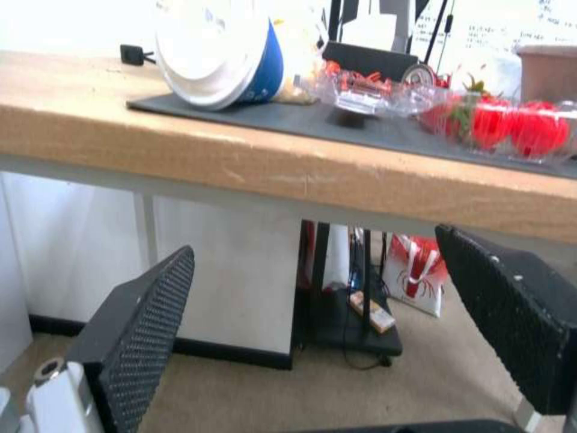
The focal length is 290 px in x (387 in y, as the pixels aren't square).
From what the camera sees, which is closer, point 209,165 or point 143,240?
point 209,165

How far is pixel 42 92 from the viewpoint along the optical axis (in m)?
0.20

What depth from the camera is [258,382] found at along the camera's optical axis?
3.169 feet

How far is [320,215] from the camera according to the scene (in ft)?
0.56

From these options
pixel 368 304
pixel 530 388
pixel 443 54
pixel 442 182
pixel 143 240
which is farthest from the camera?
pixel 443 54

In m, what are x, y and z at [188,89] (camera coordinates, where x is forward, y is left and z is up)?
(0.196, 0.068, 0.067)

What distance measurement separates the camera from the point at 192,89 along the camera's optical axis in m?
0.20

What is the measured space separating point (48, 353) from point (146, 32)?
84.5 centimetres

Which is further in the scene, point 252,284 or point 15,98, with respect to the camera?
point 252,284

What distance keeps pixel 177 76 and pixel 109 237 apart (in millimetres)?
866

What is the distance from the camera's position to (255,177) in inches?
6.25

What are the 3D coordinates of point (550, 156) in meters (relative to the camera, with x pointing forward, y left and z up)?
(0.186, -0.167, 0.032)

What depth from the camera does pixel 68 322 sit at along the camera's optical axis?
100.1 cm

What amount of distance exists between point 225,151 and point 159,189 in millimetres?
48

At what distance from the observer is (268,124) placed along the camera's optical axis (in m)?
0.19

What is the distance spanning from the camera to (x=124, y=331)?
0.244 feet

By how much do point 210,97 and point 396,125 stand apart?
0.481 feet

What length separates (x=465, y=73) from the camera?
43.3cm

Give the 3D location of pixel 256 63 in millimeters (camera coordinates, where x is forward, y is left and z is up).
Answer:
(193, 22, 79)

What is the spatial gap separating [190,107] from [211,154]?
6.3cm

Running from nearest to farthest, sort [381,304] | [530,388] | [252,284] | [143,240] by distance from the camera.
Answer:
1. [530,388]
2. [143,240]
3. [252,284]
4. [381,304]

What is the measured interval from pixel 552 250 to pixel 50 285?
1250 mm

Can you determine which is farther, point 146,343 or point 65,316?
point 65,316
